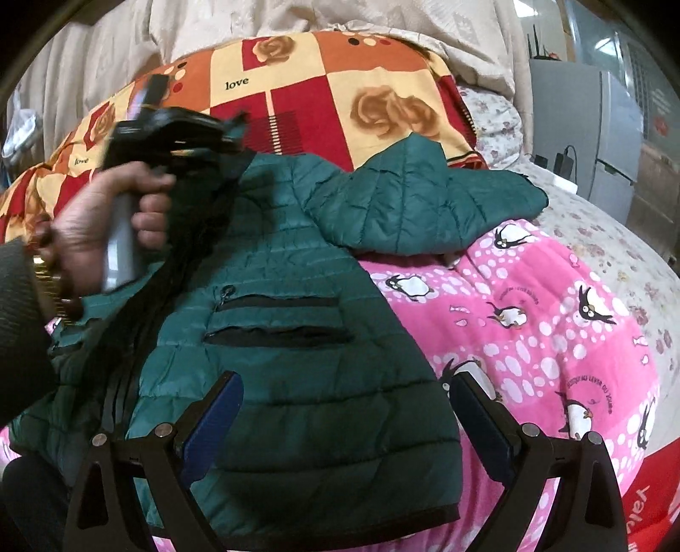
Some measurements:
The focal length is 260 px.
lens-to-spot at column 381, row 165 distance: 318 mm
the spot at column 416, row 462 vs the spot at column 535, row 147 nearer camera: the spot at column 416, row 462
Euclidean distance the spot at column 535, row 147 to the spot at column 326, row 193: 828 mm
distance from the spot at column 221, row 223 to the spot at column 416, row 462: 404 mm
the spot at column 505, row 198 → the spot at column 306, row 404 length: 373 mm
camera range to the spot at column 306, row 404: 143 mm
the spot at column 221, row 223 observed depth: 373 mm
